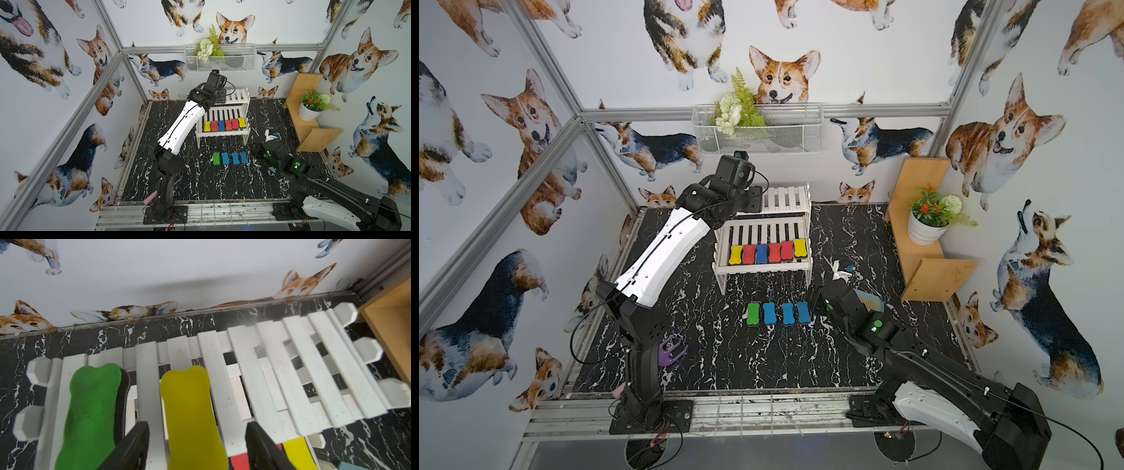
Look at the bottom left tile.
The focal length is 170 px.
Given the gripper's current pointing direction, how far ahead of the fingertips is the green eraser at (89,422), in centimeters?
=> Still 1.2 cm.
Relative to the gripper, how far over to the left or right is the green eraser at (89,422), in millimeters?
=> Should be 73 mm left.
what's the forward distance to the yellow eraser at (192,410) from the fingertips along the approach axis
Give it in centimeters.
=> 1.5 cm ahead.
